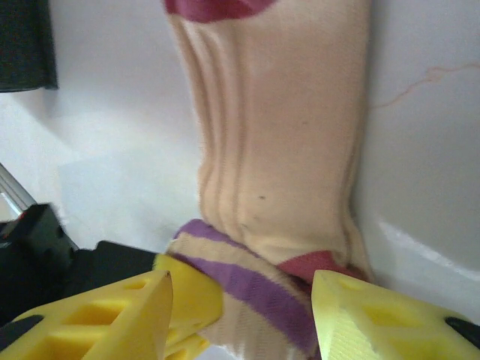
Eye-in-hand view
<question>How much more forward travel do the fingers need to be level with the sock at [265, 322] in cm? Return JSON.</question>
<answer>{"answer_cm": 1.0}</answer>
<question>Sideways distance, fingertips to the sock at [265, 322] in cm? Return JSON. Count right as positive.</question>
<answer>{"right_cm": 0.9}</answer>
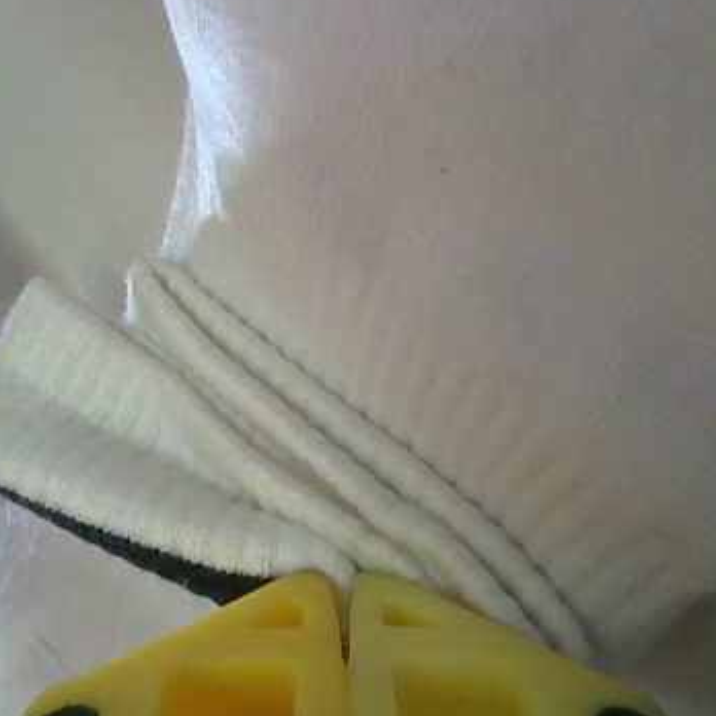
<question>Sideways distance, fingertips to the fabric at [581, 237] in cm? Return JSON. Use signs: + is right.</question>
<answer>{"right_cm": 2.1}</answer>
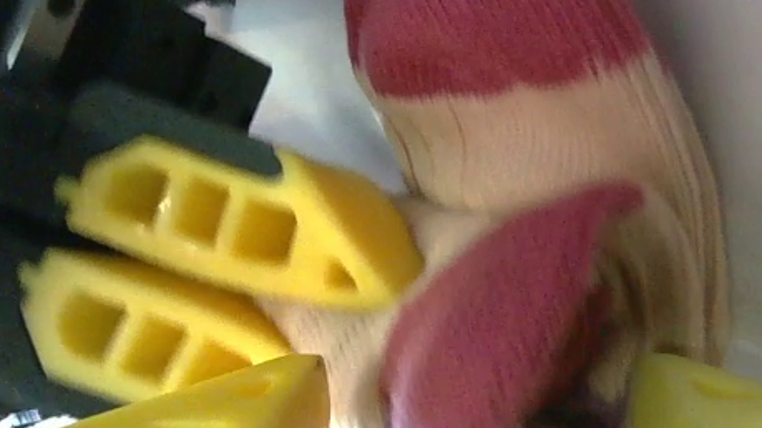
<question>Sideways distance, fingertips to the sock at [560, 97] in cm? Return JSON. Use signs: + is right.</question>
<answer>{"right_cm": 1.1}</answer>
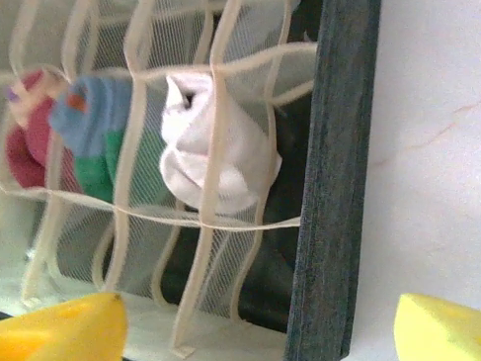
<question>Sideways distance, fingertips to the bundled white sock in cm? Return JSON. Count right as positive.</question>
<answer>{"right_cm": -3.9}</answer>
